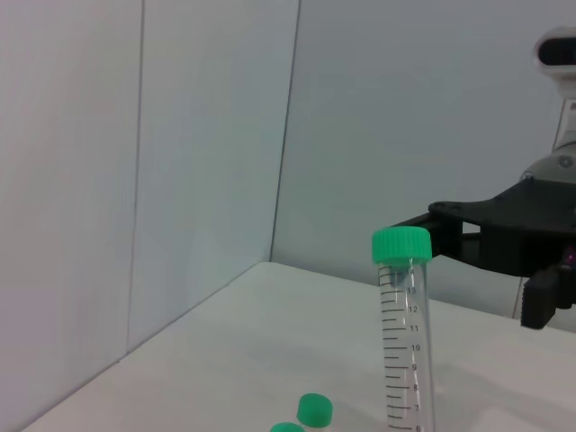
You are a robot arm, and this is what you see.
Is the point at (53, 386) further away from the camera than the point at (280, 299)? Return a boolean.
false
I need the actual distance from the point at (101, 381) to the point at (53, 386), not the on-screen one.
approx. 2.1 inches
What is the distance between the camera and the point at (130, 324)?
approx. 22.4 inches
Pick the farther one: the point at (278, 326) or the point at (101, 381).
the point at (278, 326)
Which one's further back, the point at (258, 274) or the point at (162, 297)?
the point at (258, 274)
